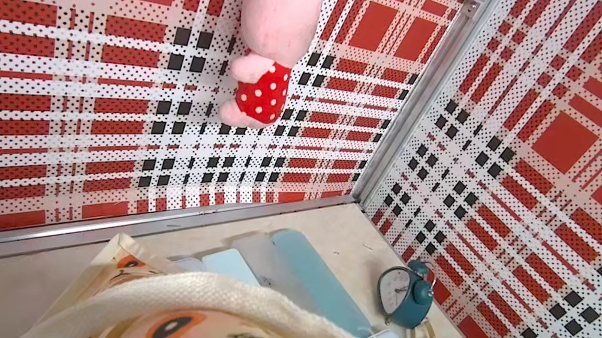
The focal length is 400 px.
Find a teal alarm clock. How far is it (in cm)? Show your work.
Pixel: (404, 283)
Edges: (381, 305), (434, 287)
Span in the image = √((434 - 381)² + (305 - 287)²) = 56 px
Physical span ≈ 9.2 cm
Depth = focal length × physical span / span in the image = 400 × 9.2 / 56 = 65.7 cm
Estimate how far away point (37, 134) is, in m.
0.489
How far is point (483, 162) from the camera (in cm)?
75.9
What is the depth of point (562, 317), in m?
0.684
